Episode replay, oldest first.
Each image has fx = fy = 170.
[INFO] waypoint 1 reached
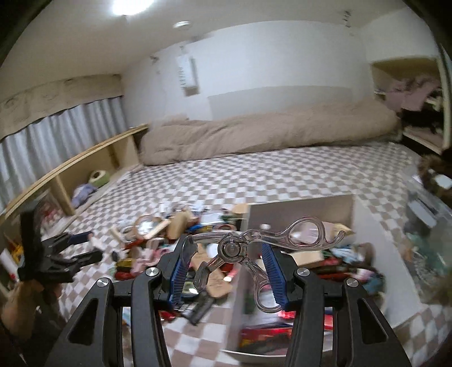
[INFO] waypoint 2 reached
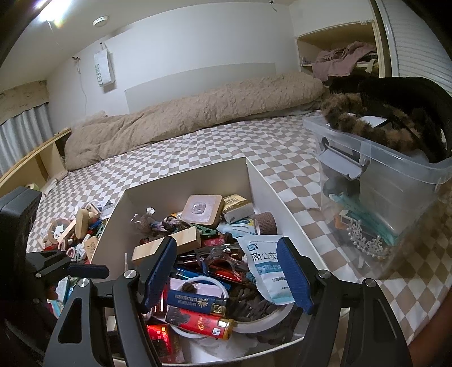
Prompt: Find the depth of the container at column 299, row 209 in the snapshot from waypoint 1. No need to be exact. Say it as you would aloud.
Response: Thirty-seven centimetres

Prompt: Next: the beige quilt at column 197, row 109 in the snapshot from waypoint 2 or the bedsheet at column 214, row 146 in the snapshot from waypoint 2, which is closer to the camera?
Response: The bedsheet

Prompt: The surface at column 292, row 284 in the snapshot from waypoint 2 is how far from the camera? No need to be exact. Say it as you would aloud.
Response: Nine centimetres

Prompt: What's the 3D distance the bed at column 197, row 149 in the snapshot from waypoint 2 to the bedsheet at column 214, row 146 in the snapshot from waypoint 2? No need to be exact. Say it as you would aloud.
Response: Seven centimetres

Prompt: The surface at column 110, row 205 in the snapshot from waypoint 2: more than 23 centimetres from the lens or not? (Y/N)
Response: Y

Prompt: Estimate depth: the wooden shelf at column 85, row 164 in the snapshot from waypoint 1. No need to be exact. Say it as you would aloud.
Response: Ninety-four centimetres

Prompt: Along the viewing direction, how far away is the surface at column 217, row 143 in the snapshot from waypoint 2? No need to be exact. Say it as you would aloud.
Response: Seventy-four centimetres

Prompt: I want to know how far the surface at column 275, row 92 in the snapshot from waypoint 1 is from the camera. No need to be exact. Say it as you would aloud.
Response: One hundred ten centimetres

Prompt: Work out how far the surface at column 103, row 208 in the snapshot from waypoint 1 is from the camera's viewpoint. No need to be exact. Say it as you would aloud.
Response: Seventy-five centimetres

